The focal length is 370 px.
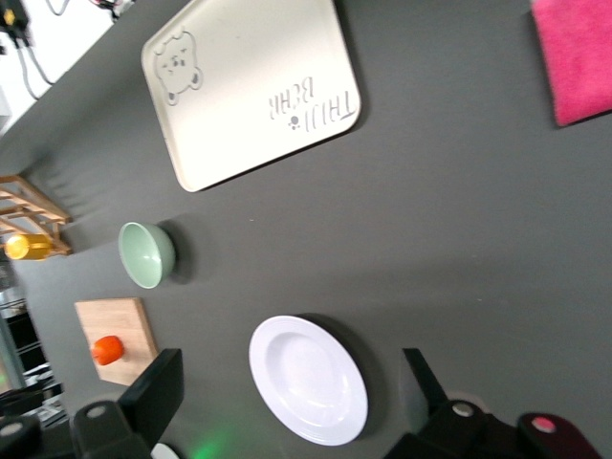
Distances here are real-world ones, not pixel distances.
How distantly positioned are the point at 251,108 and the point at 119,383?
3.002 feet

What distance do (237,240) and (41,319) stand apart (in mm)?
1086

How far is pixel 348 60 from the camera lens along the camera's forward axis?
0.449 metres

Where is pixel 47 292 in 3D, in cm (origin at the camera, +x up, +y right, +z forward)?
(-20.0, -85.3, 119.3)

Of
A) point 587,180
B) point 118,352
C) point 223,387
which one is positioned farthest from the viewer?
point 118,352

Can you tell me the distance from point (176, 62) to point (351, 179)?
372 millimetres

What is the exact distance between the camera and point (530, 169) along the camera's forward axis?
37.2 centimetres

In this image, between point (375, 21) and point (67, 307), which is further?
point (67, 307)

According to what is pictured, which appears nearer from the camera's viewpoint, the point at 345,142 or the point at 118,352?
the point at 345,142

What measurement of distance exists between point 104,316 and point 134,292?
6.87 inches

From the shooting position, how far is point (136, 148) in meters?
0.736

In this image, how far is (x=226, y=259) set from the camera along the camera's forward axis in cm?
66.1

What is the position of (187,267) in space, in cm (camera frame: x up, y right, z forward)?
(-7.2, -24.0, 73.1)

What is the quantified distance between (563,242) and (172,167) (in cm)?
61.5

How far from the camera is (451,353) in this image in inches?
18.30

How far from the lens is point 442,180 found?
423 mm

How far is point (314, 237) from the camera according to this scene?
0.543 metres

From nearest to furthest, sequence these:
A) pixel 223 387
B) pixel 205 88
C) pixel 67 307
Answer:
pixel 205 88, pixel 223 387, pixel 67 307

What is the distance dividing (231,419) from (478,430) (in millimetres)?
787

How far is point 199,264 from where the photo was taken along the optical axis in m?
0.710

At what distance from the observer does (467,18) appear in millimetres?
372

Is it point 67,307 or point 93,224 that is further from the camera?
point 67,307

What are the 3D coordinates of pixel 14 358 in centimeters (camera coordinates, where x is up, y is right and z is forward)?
(-62.1, -143.7, 178.9)
